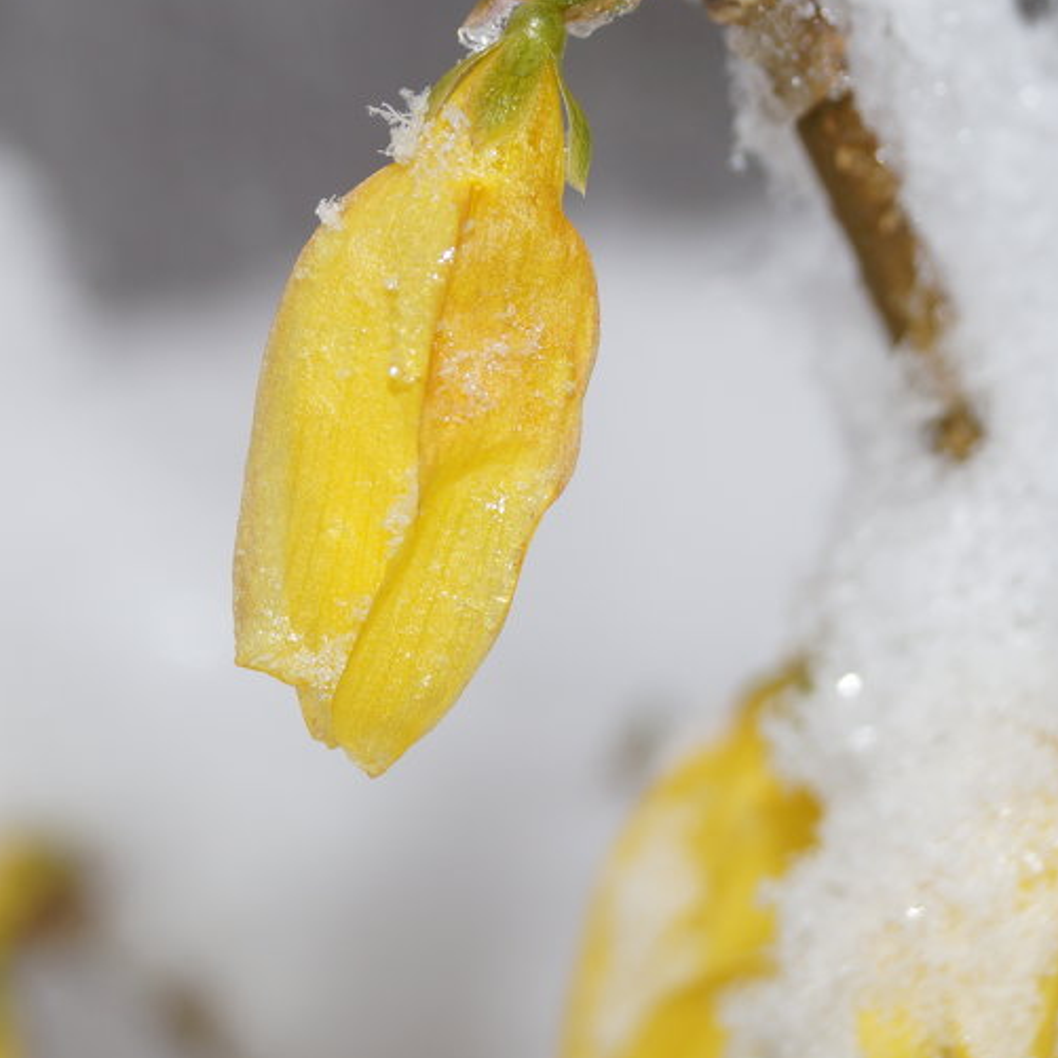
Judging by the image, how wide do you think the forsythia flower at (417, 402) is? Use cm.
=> The forsythia flower at (417, 402): about 1cm.
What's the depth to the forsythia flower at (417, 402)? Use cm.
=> Maybe 9cm.
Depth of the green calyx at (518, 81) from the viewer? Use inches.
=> Close to 4in.
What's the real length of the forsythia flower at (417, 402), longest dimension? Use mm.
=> That's around 24mm.
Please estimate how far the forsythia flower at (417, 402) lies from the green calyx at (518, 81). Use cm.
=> ~1cm
